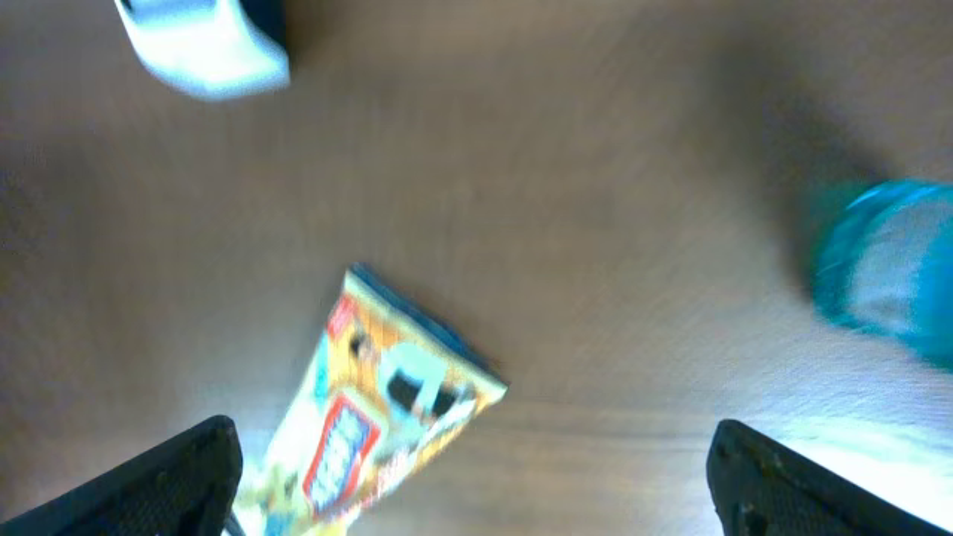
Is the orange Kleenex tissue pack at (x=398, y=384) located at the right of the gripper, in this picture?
no

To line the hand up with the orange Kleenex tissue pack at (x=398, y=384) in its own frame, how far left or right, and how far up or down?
0.049 metres to the left; 0.128 metres down

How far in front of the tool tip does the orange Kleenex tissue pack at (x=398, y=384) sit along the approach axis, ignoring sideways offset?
0.180 metres

